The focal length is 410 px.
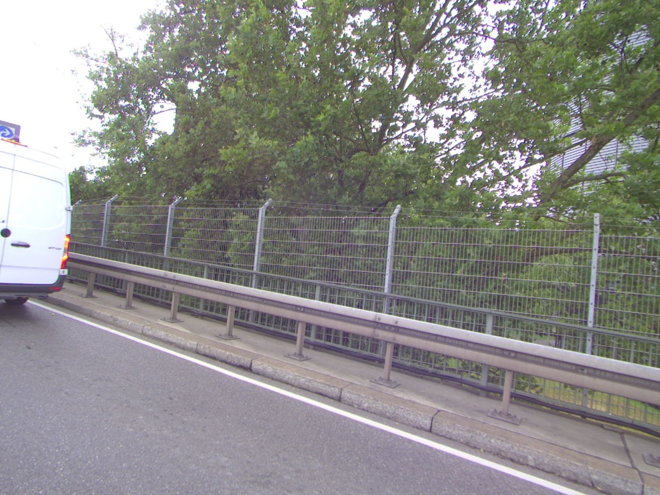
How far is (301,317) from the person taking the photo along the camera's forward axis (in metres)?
5.46

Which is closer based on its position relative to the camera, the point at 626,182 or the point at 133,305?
the point at 626,182

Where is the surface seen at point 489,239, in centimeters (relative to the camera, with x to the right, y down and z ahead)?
(220, -10, 568)

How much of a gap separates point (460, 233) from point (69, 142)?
20.9 m

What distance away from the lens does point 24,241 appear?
5.80 meters

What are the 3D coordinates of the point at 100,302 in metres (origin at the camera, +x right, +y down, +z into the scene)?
(-4.50, 1.04, 7.89)

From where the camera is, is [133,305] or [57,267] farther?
[133,305]

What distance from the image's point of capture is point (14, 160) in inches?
225

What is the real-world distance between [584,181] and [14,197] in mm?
9414

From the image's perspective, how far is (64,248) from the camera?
6.29 meters

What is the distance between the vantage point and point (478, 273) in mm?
6328

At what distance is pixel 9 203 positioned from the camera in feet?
18.5

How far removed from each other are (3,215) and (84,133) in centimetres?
1665

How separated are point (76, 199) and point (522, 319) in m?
6.73

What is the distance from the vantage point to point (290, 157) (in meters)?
7.59

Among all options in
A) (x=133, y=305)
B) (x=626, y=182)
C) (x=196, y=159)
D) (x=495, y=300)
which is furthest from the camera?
(x=196, y=159)

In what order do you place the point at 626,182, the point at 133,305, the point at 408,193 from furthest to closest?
the point at 408,193 → the point at 133,305 → the point at 626,182

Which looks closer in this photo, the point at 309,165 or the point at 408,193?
the point at 309,165

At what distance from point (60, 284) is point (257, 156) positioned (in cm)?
385

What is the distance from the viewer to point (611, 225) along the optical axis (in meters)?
5.96

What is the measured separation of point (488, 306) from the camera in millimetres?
5938

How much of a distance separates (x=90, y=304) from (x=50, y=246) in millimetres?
1806

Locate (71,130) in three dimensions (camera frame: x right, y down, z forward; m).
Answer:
(-12.30, -5.35, 19.32)
